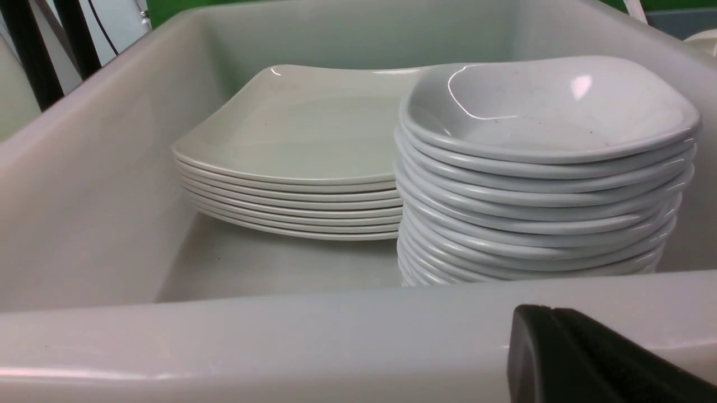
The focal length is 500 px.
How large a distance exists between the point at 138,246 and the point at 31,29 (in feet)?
2.157

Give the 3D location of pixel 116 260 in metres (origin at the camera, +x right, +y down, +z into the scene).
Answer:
(-0.156, 0.034, 0.324)

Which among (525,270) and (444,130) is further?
(444,130)

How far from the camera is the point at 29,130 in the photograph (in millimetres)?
280

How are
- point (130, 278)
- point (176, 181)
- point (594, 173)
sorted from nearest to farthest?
point (594, 173)
point (130, 278)
point (176, 181)

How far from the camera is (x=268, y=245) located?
1.349 ft

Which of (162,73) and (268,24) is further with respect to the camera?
(268,24)

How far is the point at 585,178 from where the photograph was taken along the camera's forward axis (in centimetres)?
20.2

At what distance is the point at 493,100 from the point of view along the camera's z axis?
28.2 centimetres

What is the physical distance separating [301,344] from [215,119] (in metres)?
0.374

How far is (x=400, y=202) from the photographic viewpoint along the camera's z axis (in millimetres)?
352

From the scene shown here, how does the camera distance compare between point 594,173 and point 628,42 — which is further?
point 628,42

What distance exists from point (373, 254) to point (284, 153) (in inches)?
4.80

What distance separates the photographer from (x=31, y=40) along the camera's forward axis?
804 millimetres

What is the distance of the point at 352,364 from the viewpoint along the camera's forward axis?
12.3 cm

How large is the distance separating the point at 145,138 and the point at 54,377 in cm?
29.0

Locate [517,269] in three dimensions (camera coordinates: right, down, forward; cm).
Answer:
(6.9, 2.7, 22.3)

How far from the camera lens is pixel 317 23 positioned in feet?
1.820

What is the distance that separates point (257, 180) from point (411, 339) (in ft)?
0.840

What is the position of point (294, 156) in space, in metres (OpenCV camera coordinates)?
(-0.057, -0.044, 0.435)

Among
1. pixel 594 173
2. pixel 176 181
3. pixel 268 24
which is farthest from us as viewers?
pixel 268 24

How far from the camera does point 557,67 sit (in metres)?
0.279

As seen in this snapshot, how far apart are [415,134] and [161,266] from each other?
0.242 metres
